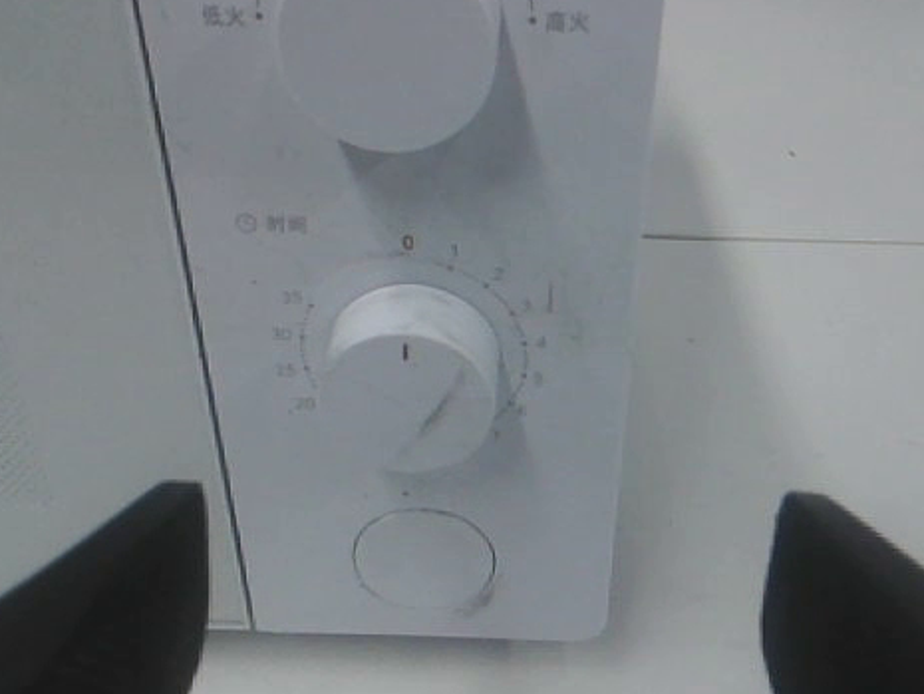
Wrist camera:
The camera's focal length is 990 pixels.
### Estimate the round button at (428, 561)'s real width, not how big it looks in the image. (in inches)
1.4 in

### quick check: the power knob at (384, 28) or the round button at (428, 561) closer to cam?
The power knob

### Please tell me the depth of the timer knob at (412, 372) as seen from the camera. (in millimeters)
196 mm

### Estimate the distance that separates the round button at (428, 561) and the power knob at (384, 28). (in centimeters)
13.9 cm

